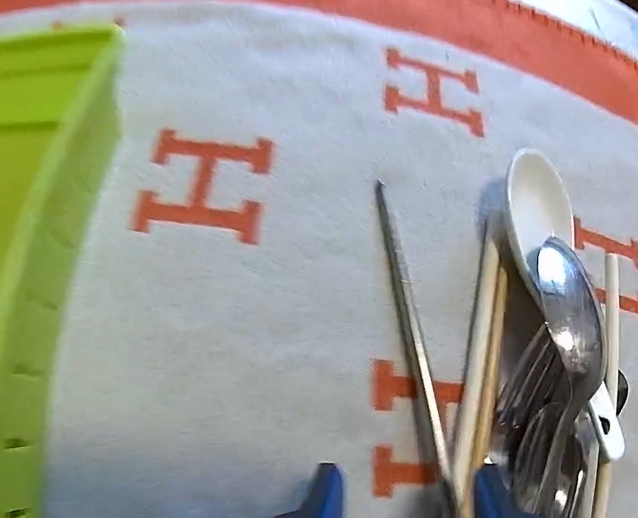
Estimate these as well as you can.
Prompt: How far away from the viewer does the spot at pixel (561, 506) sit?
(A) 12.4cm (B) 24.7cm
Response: (A)

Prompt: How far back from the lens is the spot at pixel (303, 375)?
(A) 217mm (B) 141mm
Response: (B)

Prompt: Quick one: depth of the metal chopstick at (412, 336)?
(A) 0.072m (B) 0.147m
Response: (B)

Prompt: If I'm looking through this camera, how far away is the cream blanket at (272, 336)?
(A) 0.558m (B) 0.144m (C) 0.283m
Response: (B)

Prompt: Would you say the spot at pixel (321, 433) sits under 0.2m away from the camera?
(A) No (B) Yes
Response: (B)

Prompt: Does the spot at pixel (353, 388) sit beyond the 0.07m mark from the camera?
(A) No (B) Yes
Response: (B)

